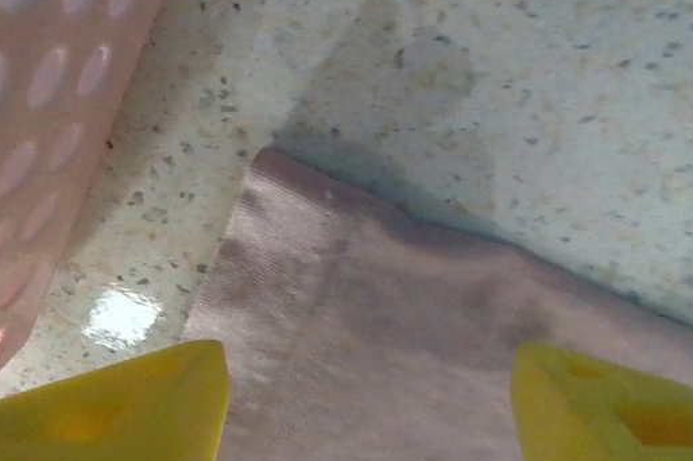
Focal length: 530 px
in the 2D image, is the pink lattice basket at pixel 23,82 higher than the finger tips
yes
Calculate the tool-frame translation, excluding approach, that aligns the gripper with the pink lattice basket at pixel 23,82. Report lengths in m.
left by 0.051m, up by 0.050m
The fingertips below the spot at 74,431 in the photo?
no
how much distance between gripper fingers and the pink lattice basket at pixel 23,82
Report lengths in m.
0.072m
